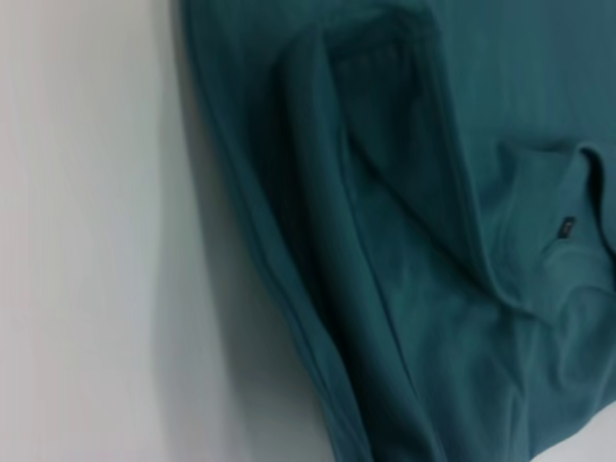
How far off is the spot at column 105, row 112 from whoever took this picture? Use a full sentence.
The scene depth at the spot at column 105, row 112 is 0.191 m.
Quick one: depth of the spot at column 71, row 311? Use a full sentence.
The camera's distance to the spot at column 71, row 311 comes out to 0.175 m.
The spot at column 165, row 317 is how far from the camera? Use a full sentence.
In this image, the depth of the spot at column 165, row 317 is roughly 0.195 m.
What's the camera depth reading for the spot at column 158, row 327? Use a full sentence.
The spot at column 158, row 327 sits 0.193 m from the camera.
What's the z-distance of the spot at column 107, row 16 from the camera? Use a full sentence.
Seen from the camera, the spot at column 107, row 16 lies at a depth of 0.198 m.
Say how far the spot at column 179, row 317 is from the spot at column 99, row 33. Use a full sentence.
The distance separating the spot at column 179, row 317 and the spot at column 99, row 33 is roughly 0.097 m.
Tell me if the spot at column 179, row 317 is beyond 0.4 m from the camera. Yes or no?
No.
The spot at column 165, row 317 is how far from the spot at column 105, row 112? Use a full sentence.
The distance of the spot at column 105, row 112 from the spot at column 165, row 317 is about 0.070 m.
